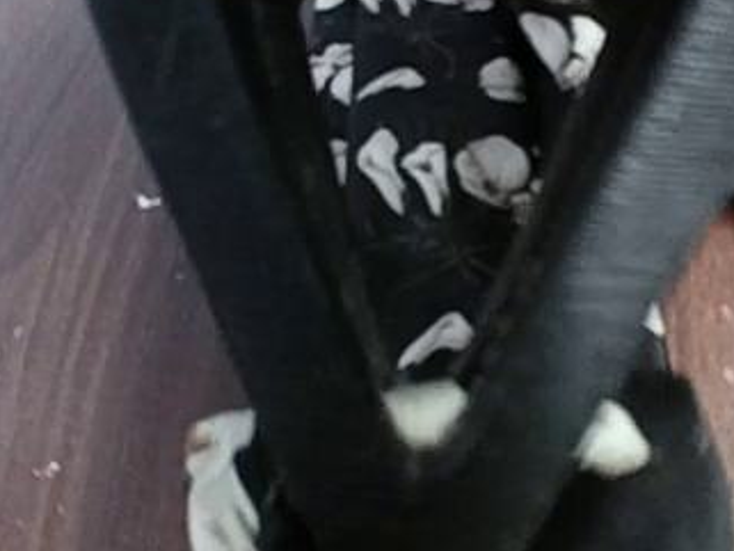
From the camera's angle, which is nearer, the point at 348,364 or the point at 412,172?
the point at 348,364

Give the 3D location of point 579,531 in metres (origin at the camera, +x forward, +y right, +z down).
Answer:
(0.075, 0.021, 0.027)

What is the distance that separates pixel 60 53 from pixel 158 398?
0.408ft

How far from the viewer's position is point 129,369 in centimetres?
14.5

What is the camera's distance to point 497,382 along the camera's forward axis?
0.060m

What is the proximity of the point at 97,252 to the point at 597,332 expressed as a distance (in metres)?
0.132

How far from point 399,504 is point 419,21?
11.0 cm

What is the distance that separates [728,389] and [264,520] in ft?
0.241

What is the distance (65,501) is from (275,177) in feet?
0.353

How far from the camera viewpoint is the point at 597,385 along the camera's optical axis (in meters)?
0.059

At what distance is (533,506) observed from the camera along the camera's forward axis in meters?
0.065

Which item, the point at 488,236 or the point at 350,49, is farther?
the point at 350,49

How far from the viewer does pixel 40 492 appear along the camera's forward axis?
13.7 centimetres

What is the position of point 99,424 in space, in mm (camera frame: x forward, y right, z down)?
(141, -52, 29)

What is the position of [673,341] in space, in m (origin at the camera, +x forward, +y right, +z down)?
(0.116, 0.049, 0.011)

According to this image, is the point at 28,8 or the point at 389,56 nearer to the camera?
the point at 389,56

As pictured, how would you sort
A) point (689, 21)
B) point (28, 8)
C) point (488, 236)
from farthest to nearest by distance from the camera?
point (28, 8) > point (488, 236) > point (689, 21)

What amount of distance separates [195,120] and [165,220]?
0.114 metres

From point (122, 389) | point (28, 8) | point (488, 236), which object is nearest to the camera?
point (488, 236)

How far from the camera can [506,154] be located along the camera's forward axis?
0.128 m

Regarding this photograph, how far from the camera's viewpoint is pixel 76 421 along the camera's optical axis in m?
0.143

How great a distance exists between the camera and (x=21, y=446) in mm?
144

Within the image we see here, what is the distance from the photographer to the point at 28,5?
23.4 cm
